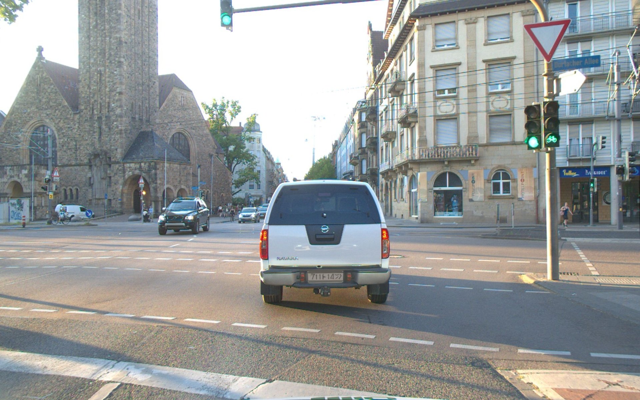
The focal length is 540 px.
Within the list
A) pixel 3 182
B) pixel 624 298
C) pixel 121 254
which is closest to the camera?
pixel 624 298

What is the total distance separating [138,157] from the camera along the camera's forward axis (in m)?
66.5

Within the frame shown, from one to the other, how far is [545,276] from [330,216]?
5.20 meters

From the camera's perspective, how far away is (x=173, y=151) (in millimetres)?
69571

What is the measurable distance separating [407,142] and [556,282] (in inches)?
1496

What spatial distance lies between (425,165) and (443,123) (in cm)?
333

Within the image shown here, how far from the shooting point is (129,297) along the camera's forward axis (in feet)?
28.1

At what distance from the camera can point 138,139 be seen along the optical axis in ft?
227

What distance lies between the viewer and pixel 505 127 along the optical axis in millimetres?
39654

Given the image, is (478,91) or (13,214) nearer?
(478,91)

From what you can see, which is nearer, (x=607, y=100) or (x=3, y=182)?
(x=607, y=100)

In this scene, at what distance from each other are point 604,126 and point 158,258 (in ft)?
110

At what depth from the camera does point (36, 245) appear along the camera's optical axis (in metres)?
22.0

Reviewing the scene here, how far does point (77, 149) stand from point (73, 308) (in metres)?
68.5

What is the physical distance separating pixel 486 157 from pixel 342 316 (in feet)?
116

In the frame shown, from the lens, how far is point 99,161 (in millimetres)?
67793

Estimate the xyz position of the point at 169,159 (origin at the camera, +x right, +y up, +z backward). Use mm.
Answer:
(-19433, 4498, -67321)

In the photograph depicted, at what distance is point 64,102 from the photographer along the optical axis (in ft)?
231

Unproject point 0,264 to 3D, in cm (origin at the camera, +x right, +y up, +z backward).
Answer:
(-924, -183, -1532)

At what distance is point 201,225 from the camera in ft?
91.4

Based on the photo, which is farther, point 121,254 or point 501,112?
point 501,112

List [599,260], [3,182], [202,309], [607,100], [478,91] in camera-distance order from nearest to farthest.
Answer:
[202,309], [599,260], [607,100], [478,91], [3,182]

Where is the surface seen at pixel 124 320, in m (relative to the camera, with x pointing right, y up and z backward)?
(-2.54, -1.49, -6.81)
